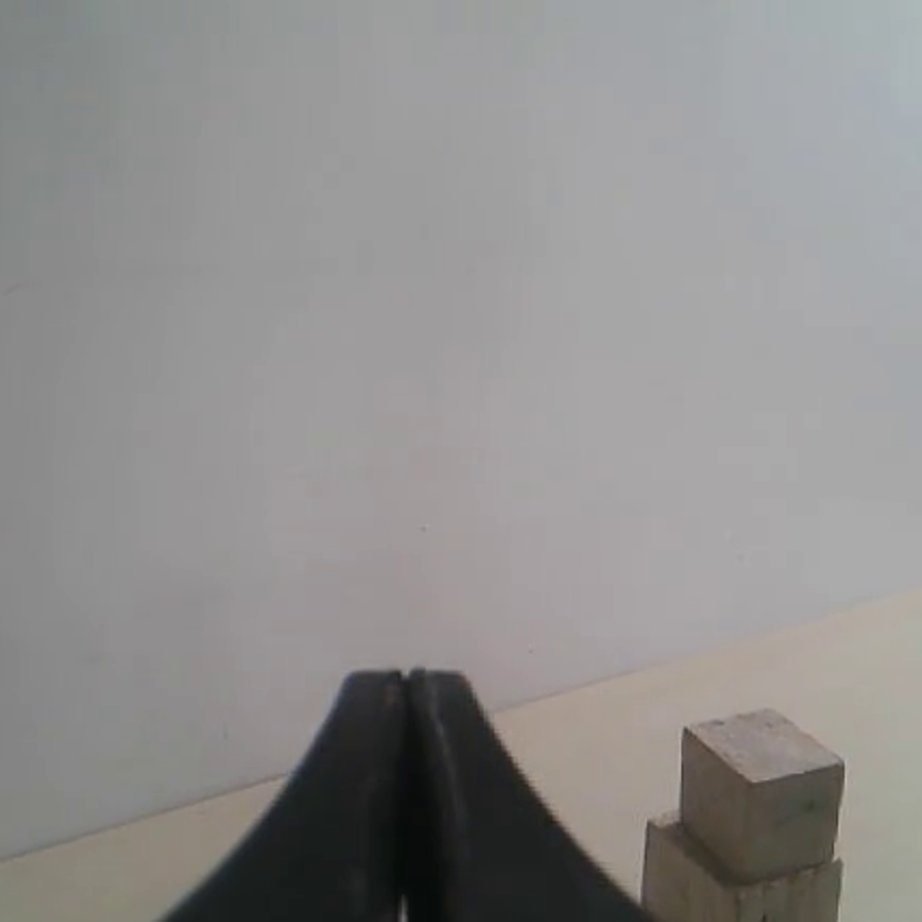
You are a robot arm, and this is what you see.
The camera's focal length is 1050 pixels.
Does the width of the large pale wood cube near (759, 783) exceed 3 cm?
Yes
